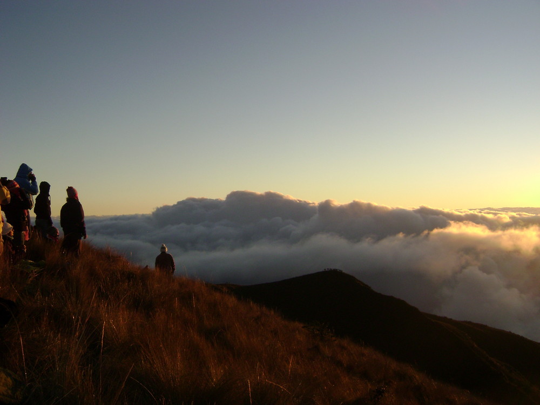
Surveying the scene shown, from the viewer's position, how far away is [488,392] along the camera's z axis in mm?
20516

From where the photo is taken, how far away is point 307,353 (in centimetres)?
748

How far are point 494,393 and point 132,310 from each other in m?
21.8

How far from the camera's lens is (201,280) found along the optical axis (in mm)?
11844

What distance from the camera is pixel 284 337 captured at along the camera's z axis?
8453mm

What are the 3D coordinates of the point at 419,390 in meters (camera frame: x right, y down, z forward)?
(3.22, 4.04, 8.55)

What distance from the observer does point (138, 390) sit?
323cm

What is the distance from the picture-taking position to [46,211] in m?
8.88

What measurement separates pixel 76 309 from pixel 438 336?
32.0 metres

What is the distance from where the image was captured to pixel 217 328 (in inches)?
254

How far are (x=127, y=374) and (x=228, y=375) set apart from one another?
0.93m

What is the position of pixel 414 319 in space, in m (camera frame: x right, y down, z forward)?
(12.35, 10.00, 34.09)

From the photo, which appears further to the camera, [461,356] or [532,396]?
[461,356]

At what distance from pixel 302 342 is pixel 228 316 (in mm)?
1938

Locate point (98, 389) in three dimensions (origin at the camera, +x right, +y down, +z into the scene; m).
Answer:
(-1.26, 1.37, 2.92)

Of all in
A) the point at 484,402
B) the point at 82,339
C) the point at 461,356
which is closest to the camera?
the point at 82,339

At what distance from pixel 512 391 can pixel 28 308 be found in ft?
75.4

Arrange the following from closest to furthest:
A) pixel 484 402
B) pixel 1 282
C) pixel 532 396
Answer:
pixel 1 282
pixel 484 402
pixel 532 396

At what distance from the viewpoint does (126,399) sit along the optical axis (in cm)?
296

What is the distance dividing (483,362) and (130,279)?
28.1 metres

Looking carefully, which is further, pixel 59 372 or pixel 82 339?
pixel 82 339

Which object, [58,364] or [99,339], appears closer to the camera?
[58,364]

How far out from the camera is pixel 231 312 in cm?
867
